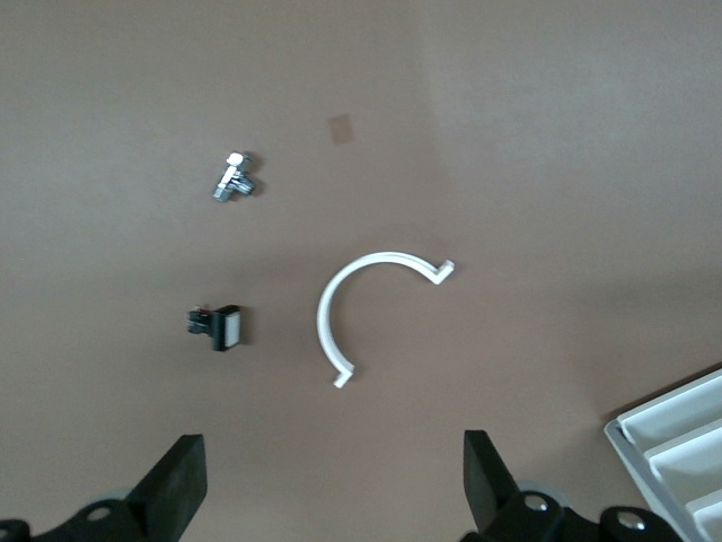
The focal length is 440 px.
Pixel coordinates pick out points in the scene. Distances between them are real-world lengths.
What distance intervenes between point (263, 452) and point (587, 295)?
1.463 feet

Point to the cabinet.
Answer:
(677,435)

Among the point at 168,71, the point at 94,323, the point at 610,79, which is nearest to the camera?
the point at 610,79

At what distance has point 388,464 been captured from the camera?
55.9 centimetres

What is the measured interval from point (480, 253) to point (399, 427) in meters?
0.237

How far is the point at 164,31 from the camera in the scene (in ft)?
1.569

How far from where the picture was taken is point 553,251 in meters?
0.482

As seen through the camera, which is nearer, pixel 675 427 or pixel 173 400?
pixel 675 427

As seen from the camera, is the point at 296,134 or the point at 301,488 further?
the point at 301,488

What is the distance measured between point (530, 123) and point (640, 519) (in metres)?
0.437

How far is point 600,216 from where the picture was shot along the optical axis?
469 mm

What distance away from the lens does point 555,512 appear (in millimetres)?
101

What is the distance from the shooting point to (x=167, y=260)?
53.4 centimetres

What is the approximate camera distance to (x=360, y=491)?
57.1 cm

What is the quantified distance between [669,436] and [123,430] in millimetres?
681

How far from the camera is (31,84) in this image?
19.95 inches

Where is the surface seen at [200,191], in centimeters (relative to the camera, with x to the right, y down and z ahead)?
(-19.3, -9.9, 51.2)

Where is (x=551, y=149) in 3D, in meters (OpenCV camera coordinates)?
(0.198, -0.134, 0.461)
